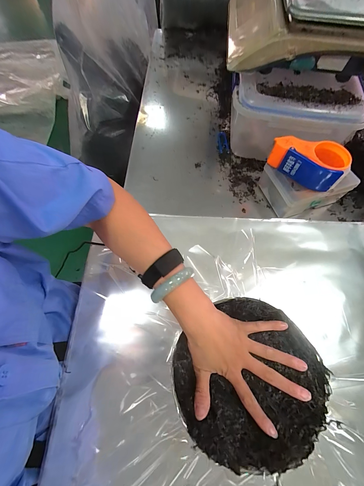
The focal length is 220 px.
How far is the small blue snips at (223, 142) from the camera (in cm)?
63.4
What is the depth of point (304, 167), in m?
0.45
